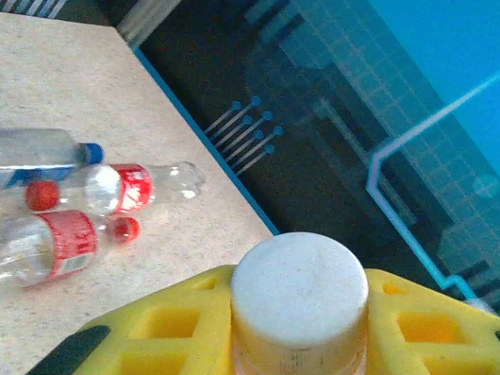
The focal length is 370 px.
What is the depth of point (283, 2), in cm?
67.0
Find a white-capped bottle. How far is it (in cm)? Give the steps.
Pixel: (299, 293)
Opposite edges: (232, 307), (366, 307)
Size in the image = 366 - 232 = 134 px
Actual size ≈ 2.8 cm
Depth = focal length * actual size / size in the image = 370 * 2.8 / 134 = 7.7 cm
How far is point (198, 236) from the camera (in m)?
0.56
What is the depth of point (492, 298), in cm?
69.2
